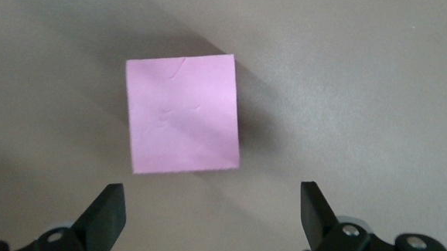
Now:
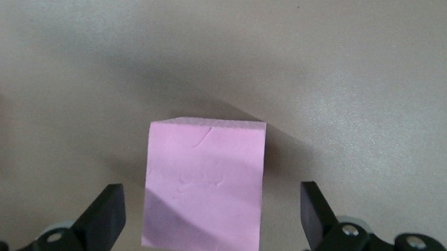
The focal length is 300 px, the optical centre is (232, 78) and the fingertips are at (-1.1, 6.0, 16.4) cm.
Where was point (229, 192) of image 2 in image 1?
[207, 115]
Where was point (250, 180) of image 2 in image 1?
[226, 101]
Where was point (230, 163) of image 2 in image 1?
[205, 88]
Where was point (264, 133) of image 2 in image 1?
[233, 58]
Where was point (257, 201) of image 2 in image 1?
[233, 121]
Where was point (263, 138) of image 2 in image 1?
[233, 62]
